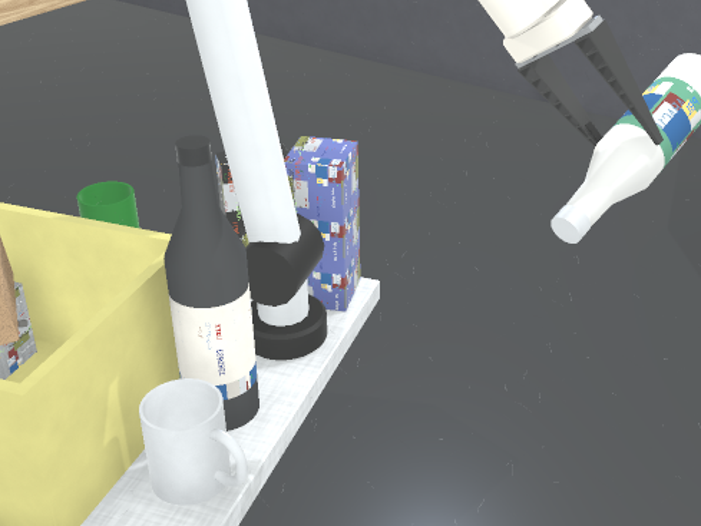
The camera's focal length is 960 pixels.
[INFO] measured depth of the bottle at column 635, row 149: 83.1 cm.
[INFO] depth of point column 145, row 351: 93.5 cm.
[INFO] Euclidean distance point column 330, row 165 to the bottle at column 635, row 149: 36.1 cm.
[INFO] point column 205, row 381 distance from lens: 91.3 cm.
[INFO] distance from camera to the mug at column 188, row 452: 86.9 cm.
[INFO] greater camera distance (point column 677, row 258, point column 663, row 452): Point column 677, row 258.
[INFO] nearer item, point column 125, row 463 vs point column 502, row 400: Point column 125, row 463.
